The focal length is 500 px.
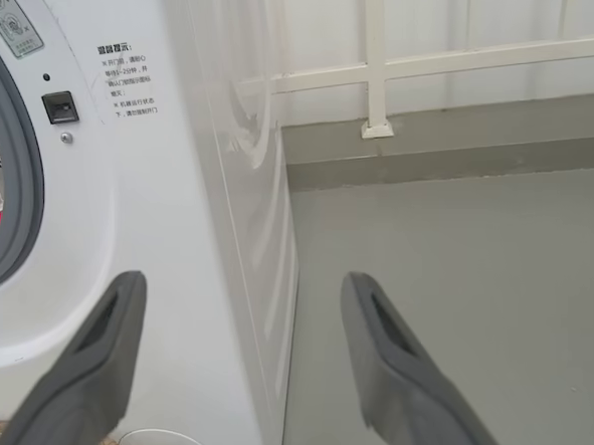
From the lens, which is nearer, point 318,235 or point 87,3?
point 87,3

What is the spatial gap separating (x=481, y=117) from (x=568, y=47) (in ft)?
0.739

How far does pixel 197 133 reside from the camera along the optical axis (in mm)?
334

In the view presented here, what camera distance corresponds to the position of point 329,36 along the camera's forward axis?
3.998ft

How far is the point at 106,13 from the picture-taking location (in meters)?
0.286

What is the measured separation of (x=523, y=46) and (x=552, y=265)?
0.570 m

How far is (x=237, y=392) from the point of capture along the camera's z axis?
1.464ft

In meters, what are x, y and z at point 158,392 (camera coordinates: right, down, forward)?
(-0.133, 0.164, 0.453)

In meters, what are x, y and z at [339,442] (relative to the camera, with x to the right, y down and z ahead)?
(0.052, 0.276, 0.613)

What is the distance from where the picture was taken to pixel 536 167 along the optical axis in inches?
46.04

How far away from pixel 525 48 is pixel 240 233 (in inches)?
40.42

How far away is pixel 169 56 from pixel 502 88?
1.208 metres

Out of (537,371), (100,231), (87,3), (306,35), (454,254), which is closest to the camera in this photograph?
(87,3)

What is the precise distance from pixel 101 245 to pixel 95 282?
42mm

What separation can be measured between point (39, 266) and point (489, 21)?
112.9 cm

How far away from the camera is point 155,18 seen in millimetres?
289

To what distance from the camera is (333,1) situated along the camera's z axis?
46.45 inches

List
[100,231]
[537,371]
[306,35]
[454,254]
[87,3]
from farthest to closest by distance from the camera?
[306,35] → [454,254] → [537,371] → [100,231] → [87,3]

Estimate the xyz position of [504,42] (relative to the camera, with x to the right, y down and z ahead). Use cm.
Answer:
(46.7, -40.9, 121.3)

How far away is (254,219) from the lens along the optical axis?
1.672 feet

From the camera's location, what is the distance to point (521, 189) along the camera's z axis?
1.122 meters

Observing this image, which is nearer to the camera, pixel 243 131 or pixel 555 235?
pixel 243 131

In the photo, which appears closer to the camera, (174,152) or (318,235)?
(174,152)
